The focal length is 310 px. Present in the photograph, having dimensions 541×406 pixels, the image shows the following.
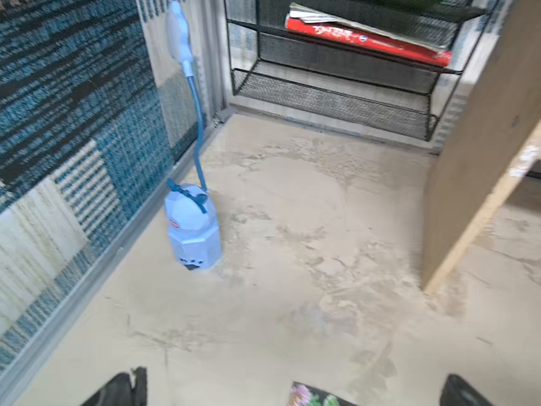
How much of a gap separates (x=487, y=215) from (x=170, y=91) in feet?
1.61

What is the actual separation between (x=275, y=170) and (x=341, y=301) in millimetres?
238

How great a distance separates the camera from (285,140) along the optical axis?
1.912 ft

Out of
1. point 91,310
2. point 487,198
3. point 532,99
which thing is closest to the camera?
point 532,99

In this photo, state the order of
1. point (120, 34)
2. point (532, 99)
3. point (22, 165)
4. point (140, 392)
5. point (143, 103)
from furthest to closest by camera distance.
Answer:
point (143, 103) > point (120, 34) > point (22, 165) > point (532, 99) > point (140, 392)

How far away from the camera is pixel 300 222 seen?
44.5 cm

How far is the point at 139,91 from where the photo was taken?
47.2 cm

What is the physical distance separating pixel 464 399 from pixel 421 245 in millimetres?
371

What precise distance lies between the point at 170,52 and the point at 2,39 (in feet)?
0.83

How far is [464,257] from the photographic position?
40.5cm

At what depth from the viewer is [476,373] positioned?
307mm

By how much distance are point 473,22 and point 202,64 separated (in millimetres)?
454

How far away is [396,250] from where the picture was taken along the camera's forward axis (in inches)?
16.21

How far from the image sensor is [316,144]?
57.2 cm

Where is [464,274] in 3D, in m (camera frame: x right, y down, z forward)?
(0.254, 0.088, 0.387)

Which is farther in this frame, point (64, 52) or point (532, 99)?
point (64, 52)

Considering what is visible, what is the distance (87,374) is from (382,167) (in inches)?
19.12

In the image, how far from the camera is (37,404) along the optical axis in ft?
0.98

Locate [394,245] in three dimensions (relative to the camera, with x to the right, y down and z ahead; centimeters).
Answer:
(17.3, 5.5, 41.8)

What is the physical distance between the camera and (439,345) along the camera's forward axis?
327 mm

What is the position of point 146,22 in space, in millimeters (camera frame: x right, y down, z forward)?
(-171, -235, 455)

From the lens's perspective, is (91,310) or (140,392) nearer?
(140,392)

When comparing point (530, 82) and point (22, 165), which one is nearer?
point (530, 82)
